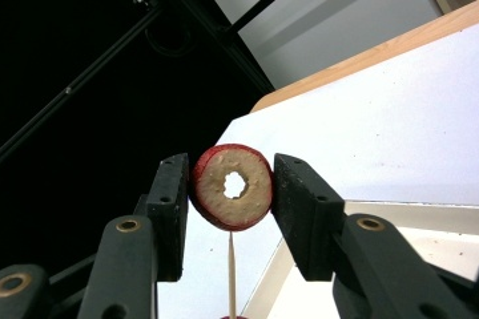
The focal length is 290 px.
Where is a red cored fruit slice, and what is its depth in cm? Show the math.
Location: (234, 213)
Edge pixels: (231, 144), (231, 230)
Size in pixels = 230 - 144 = 86 px
Physical size ≈ 2.5 cm
Distance from the camera = focal length × physical size / size in pixels = 290 × 2.5 / 86 = 8.4 cm
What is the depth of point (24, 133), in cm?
102.6
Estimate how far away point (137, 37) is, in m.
1.26
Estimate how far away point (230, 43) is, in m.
1.44
